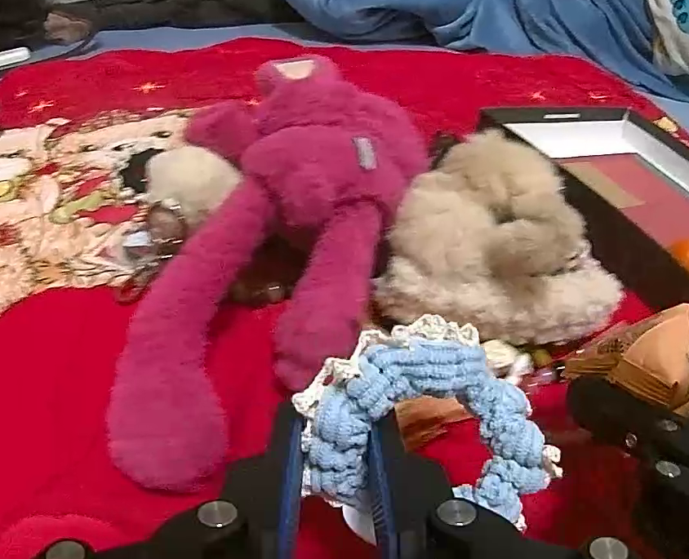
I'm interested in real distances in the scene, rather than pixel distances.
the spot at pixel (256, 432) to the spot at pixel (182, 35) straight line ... 30.1 inches.
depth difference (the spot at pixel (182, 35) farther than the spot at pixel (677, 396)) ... 24.0 inches.
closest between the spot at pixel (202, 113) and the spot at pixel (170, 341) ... The spot at pixel (170, 341).
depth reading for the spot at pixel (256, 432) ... 7.3 inches.
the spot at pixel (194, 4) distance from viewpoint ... 31.1 inches.
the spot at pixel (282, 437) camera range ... 3.8 inches.
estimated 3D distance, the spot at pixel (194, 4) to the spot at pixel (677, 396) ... 36.7 inches.
